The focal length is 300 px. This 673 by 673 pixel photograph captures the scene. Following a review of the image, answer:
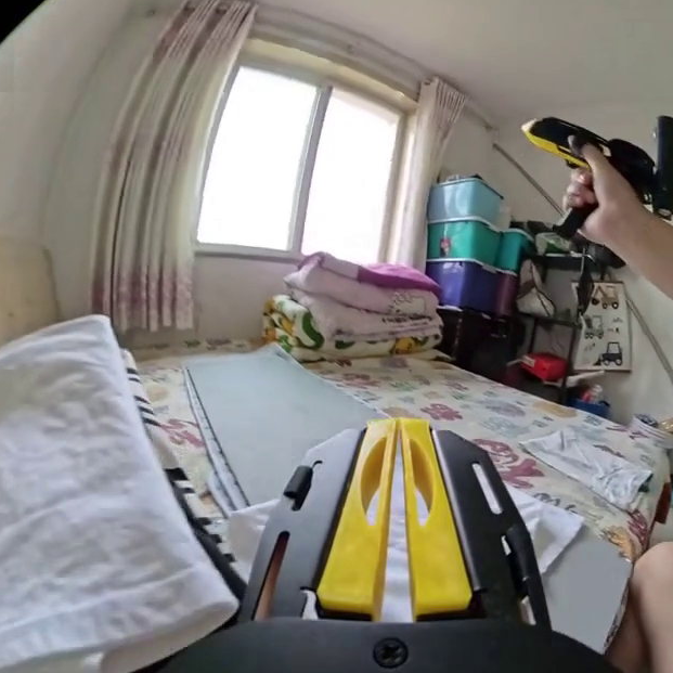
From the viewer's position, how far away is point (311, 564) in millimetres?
58

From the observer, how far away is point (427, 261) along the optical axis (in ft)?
6.492

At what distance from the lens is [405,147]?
2.051m

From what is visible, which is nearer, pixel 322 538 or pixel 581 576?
pixel 322 538

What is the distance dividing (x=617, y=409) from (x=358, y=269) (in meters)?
1.796

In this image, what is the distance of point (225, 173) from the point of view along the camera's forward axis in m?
1.647

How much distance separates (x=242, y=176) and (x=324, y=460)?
77.63 inches

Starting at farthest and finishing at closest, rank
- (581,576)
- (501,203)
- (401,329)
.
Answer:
(501,203) > (401,329) > (581,576)

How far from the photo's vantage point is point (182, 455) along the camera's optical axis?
521 millimetres

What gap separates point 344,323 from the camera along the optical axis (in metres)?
1.254

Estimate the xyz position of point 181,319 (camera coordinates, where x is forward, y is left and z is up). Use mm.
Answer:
(1442, 763, 115)

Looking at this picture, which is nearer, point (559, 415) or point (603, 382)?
point (559, 415)

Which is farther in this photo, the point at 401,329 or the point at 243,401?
the point at 401,329

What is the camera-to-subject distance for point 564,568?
0.236 meters

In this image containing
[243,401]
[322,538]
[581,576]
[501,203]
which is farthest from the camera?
[501,203]

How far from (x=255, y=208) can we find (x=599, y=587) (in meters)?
2.064

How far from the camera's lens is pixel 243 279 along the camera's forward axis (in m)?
1.695

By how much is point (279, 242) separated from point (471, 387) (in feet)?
4.523

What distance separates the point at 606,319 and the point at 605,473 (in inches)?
58.42

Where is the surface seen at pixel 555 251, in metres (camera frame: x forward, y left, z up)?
(1.586, -1.320, 0.615)

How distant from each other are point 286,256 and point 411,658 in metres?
1.862

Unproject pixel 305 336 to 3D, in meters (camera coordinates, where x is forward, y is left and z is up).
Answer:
(1.258, 0.128, 0.002)

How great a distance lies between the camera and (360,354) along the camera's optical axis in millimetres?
1348
